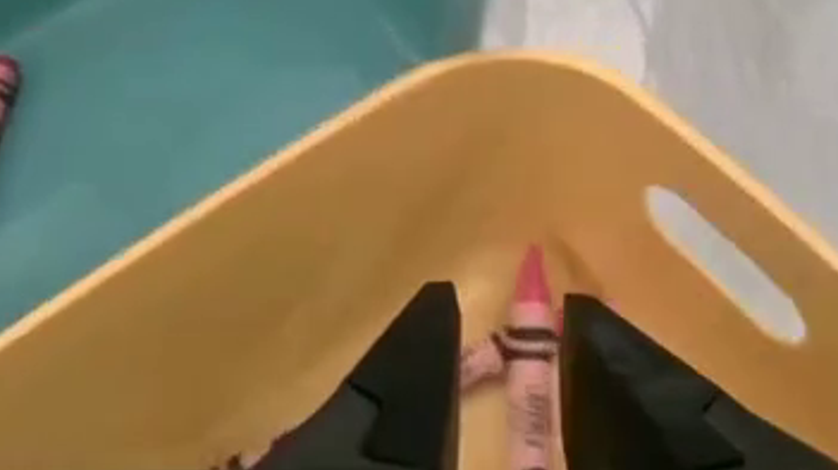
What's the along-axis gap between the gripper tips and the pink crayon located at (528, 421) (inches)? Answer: The pink crayon located at (528, 421): 1.1 in.
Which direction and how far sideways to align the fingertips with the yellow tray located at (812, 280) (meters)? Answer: Looks like 0.043 m right.
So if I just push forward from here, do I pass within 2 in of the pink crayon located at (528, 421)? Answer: Yes.
